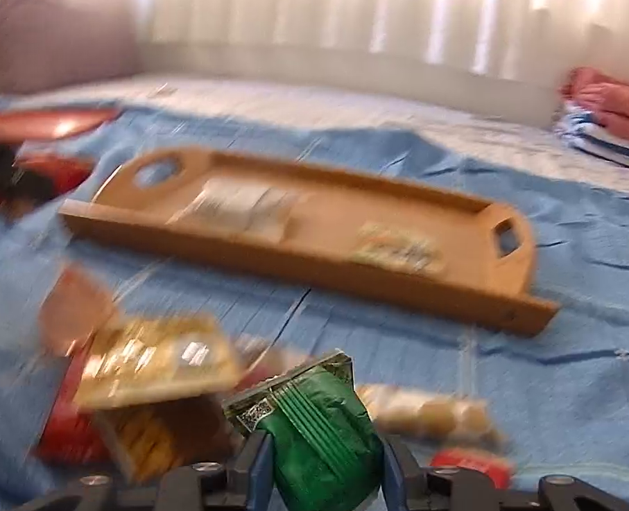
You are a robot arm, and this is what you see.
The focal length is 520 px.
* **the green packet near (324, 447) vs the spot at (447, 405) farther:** The spot at (447, 405).
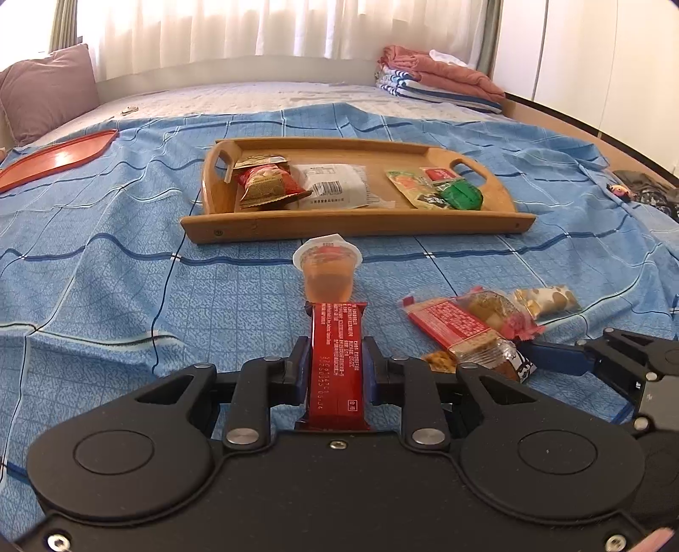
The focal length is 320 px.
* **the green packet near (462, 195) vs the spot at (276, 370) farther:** The green packet near (462, 195).
